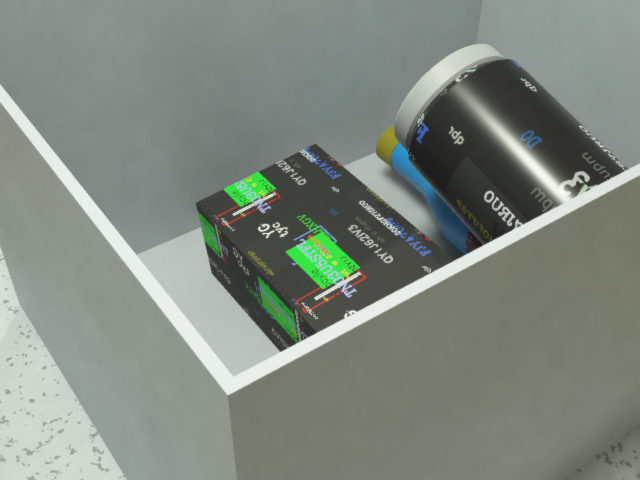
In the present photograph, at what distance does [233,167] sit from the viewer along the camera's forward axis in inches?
23.71

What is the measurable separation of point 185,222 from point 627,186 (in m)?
0.36

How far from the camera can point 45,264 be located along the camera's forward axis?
409 millimetres

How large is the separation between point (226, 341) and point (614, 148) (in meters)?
0.31

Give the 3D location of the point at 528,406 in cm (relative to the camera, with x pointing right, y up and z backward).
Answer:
(9.2, -7.3, -37.3)

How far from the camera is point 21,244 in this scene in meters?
0.45

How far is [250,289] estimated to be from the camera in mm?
521

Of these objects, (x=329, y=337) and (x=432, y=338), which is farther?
(x=432, y=338)

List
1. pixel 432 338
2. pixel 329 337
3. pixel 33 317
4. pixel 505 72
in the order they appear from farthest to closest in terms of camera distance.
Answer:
pixel 33 317, pixel 505 72, pixel 432 338, pixel 329 337

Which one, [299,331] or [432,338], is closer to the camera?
[432,338]

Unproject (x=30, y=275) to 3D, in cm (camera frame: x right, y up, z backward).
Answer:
(-15.9, -2.0, -46.6)

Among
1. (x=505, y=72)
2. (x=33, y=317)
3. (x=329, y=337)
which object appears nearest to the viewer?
(x=329, y=337)

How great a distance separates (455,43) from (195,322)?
30.6cm

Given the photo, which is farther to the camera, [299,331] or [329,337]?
[299,331]

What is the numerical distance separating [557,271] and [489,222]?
5.71 inches

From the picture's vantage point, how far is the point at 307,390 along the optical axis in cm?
25.7

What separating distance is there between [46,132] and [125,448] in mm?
193

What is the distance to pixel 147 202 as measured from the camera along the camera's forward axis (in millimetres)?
573

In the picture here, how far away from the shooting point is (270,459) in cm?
26.7

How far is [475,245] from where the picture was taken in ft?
1.82

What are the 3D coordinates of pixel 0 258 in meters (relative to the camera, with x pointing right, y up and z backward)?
(-0.225, -0.013, -0.596)

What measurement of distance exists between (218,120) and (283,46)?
66 mm

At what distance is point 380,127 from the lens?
0.67 m
